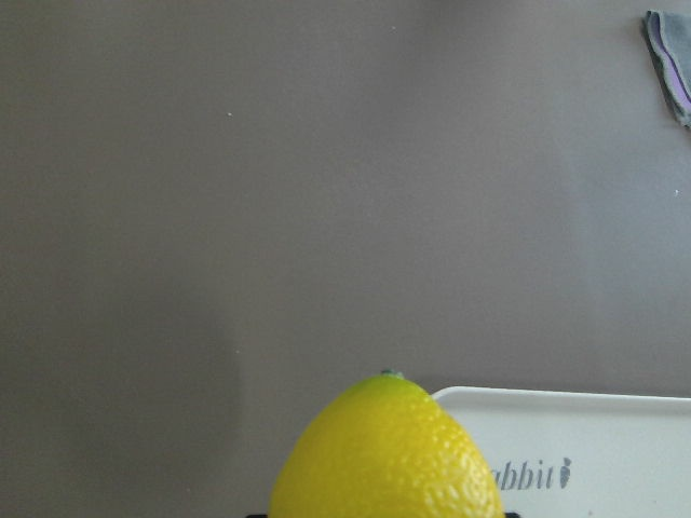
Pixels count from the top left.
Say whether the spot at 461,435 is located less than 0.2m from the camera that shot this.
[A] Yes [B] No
A
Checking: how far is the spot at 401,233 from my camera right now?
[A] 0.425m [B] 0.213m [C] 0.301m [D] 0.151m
C
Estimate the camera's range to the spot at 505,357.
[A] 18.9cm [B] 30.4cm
B
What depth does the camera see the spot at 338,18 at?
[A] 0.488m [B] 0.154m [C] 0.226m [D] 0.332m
D
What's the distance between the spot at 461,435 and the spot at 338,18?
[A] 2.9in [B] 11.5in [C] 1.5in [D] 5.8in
B
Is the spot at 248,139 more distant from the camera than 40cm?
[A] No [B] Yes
A
